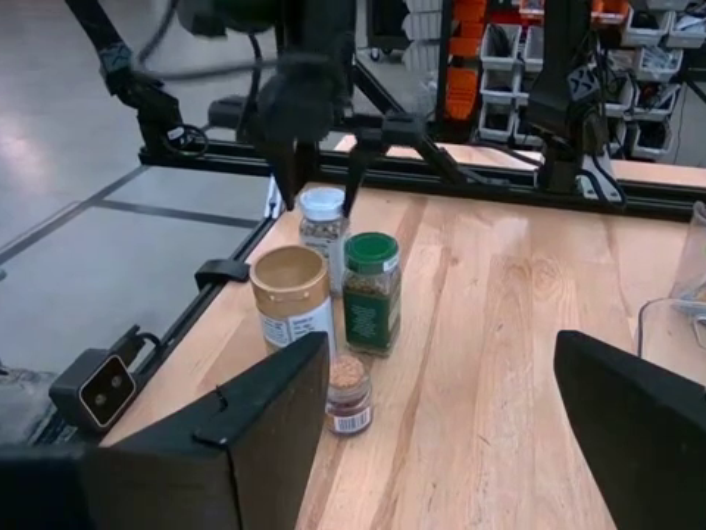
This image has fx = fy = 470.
In the pointing direction, the distance still to close between the jaws and the tan-lidded jar at pixel (290, 292) is 218 mm.
To grasp the tan-lidded jar at pixel (290, 292), the jaws have to slide left.
